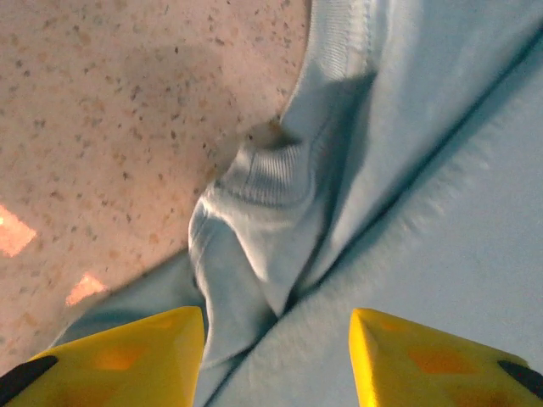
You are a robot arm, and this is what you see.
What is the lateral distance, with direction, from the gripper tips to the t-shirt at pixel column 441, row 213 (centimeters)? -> right by 8.8
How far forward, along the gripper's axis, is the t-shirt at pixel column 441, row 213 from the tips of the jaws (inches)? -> 3.5
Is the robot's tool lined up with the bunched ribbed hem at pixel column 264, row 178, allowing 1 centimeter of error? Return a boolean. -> False
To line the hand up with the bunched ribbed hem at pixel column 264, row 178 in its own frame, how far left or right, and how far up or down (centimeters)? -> left by 0.5 / up by 2.3
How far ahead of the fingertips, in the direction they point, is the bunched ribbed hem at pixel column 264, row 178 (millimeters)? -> 51
